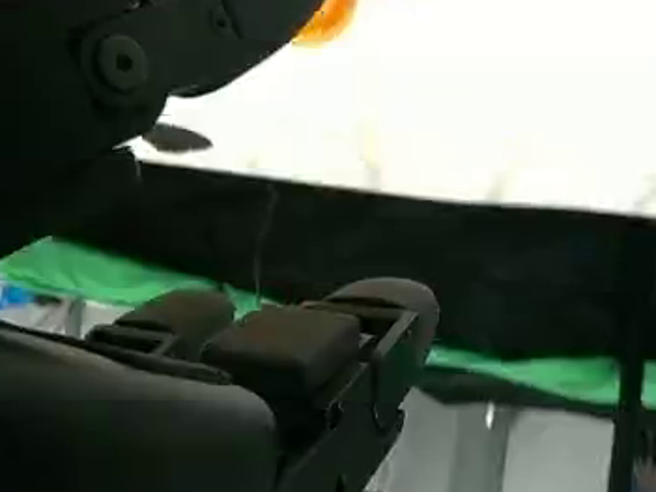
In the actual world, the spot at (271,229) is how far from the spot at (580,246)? Approx. 0.347m
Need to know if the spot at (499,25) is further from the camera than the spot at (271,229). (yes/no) No
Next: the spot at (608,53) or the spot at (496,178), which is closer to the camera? The spot at (608,53)
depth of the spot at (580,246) Approx. 0.820m
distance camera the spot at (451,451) Approx. 1.525m
